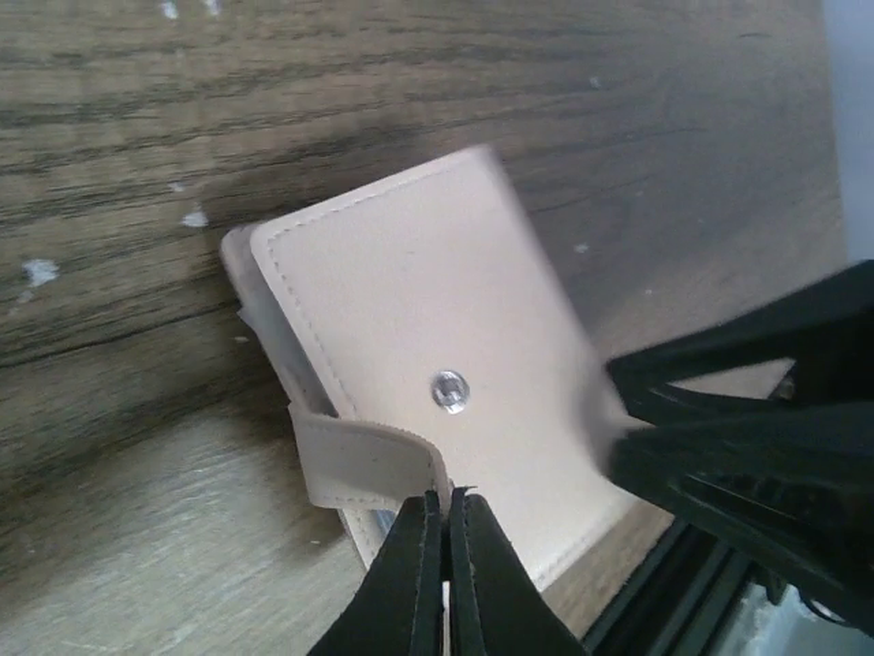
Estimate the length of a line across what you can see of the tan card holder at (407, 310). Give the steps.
Real size ~ 8.0 cm
Edges: (298, 443), (583, 335)
Size in the image = sqrt((583 - 298)**2 + (443 - 335)**2) = 305 px
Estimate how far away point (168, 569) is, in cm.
12.0
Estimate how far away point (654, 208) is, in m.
0.277
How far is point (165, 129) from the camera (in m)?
0.122
